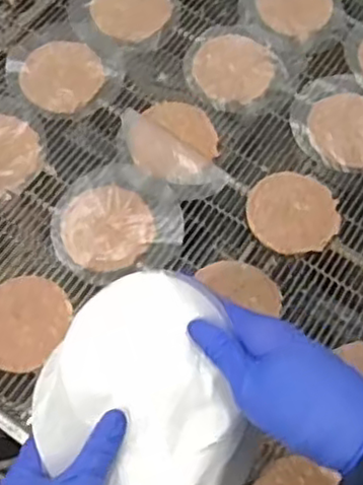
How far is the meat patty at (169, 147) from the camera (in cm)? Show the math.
Endpoints: (123, 119), (201, 182)
True size ≈ 9.9 cm
Apparent size = √((201 − 123)² + (182 − 119)²) = 100 px
Focal length ≈ 690 px
Distance from the camera = focal length × true size / apparent size = 690 × 9.9 / 100 = 68.3 cm
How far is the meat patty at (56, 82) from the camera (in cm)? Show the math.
Endpoints: (17, 78), (105, 78)
True size ≈ 9.2 cm
Apparent size = 105 − 17 = 88 px
Distance from the camera = focal length × true size / apparent size = 690 × 9.2 / 88 = 72.1 cm
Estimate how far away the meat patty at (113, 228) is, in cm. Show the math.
Endpoints: (59, 228), (155, 228)
True size ≈ 9.0 cm
Apparent size = 155 − 59 = 96 px
Distance from the camera = focal length × true size / apparent size = 690 × 9.0 / 96 = 64.7 cm
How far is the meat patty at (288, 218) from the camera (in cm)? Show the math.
Endpoints: (245, 216), (340, 216)
True size ≈ 9.1 cm
Apparent size = 340 − 245 = 95 px
Distance from the camera = focal length × true size / apparent size = 690 × 9.1 / 95 = 66.1 cm
